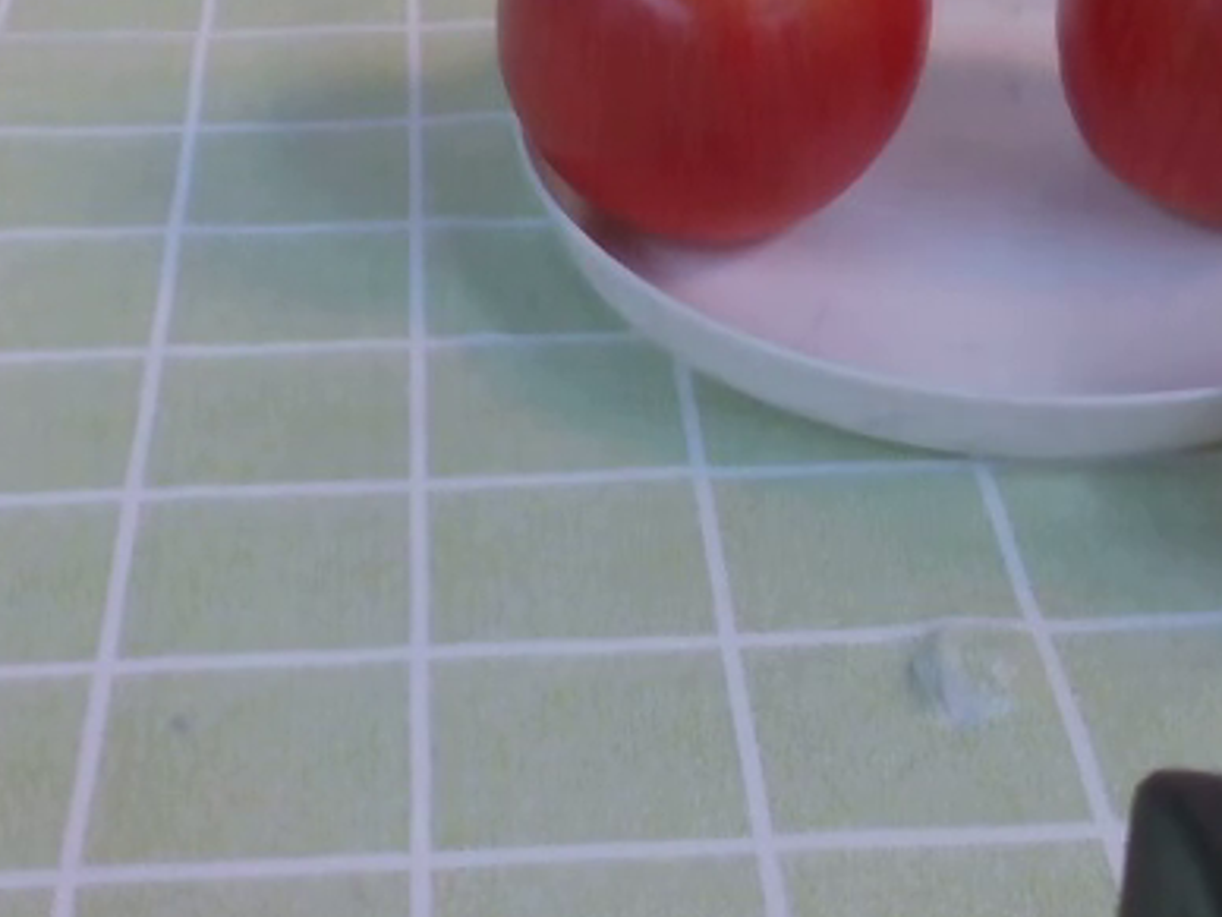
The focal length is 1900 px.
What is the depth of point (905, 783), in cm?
27.3
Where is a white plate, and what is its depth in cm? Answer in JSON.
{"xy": [1003, 310], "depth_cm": 35.4}
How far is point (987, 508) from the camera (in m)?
0.316
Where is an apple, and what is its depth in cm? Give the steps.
Position in the image: (716, 4)
Edge pixels: (499, 7), (930, 7)
Size in the image = 930 − 499 = 431 px
Actual size ≈ 7.7 cm
Depth = focal length × actual size / size in the image = 1900 × 7.7 / 431 = 33.9 cm
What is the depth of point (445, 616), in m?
0.299
